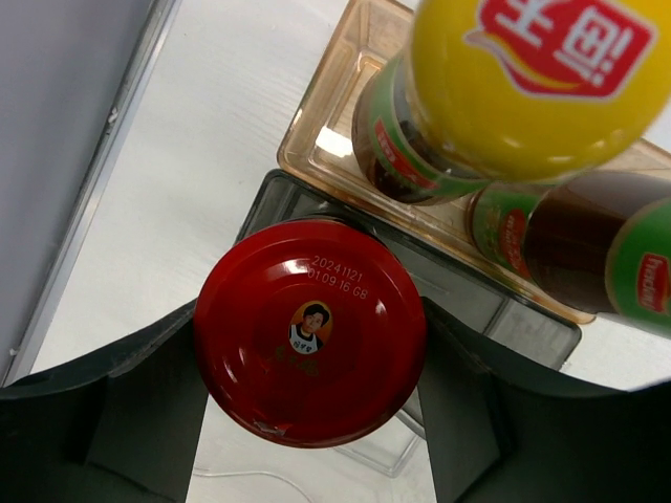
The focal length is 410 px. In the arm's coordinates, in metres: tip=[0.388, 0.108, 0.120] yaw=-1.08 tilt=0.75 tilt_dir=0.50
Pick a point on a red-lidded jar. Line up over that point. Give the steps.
Red-lidded jar: at (309, 330)
Going straight down, the gripper lands at: (316, 304)
Error right in the image ≈ 0.001 m
Error up in the image ≈ 0.003 m
Image right, in the arm's axes = (cos(yaw), sin(yaw)) = (cos(-1.08), sin(-1.08)) = (0.471, -0.882)
Image up, in the arm's axes = (-sin(yaw), cos(yaw)) = (0.882, 0.471)
Move = error right × image right + error up × image up = 0.001 × (0.471, -0.882) + 0.003 × (0.882, 0.471) = (0.003, 0.001) m
Target = tip + move = (0.388, 0.108) + (0.003, 0.001) = (0.391, 0.109) m
Length of the move = √(0.003² + 0.001²) = 0.003 m
Lined up before moving (within 0.02 m)? 0.003 < 0.02, so yes
